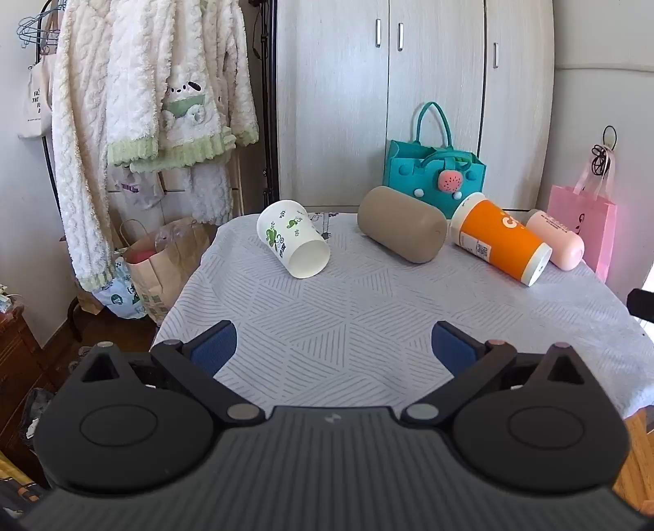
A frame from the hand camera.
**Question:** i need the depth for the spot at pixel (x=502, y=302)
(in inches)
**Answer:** 12.3

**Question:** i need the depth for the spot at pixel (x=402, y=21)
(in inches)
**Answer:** 29.3

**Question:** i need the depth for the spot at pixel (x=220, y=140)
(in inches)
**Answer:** 25.9

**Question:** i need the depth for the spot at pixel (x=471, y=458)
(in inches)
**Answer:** 1.7

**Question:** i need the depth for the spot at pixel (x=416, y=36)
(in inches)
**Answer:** 30.3

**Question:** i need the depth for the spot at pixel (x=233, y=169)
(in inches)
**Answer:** 42.1

